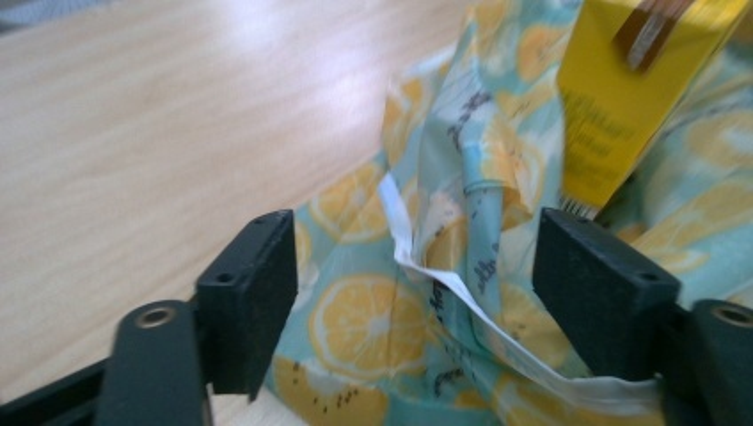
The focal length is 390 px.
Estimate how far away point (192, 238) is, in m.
0.200
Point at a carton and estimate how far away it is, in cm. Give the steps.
Pixel: (624, 107)
Opposite edges: (568, 41), (668, 112)
Size in pixels = sqrt((668 - 568)^2 + (112 - 41)^2) = 123 px
Physical size: about 4.2 cm
Distance from the camera = focal length * physical size / size in pixels = 390 * 4.2 / 123 = 13.3 cm
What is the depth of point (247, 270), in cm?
7.2
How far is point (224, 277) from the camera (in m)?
0.070
